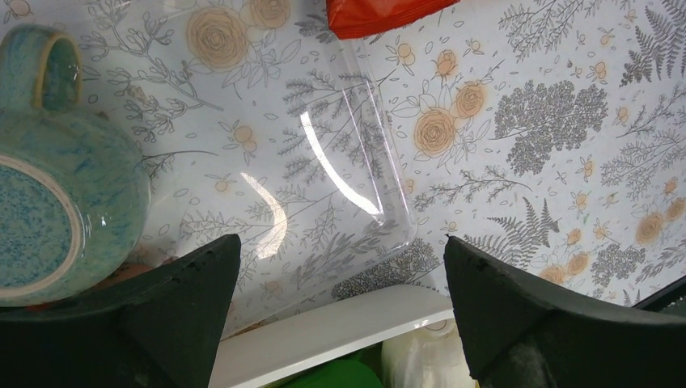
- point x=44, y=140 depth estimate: 6.1 in
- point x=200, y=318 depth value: 4.3 in
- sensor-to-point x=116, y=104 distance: 8.9 in
